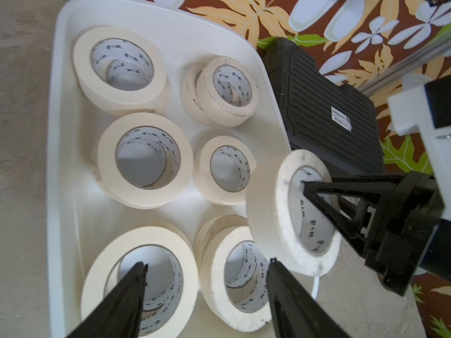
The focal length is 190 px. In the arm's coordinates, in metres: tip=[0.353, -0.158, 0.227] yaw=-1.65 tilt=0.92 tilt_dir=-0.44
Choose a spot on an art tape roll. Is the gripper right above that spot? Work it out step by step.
Art tape roll: at (294, 234)
Going straight down, the gripper lands at: (149, 254)
Gap right in the image ≈ 0.093 m
Gap up in the image ≈ 0.020 m
Image right, in the arm's axes = (cos(yaw), sin(yaw)) = (cos(-1.65), sin(-1.65)) = (-0.079, -0.997)
Image up, in the arm's axes = (-sin(yaw), cos(yaw)) = (0.997, -0.079)
Move = gap right · image right + gap up · image up = 0.093 · (-0.079, -0.997) + 0.020 · (0.997, -0.079) = (0.013, -0.094) m
Goal = tip + move = (0.353, -0.158) + (0.013, -0.094) = (0.366, -0.252) m
Length of the move = √(0.013² + (-0.094)²) = 0.095 m
Lined up (within 0.02 m)? 0.095 ≥ 0.02, so no
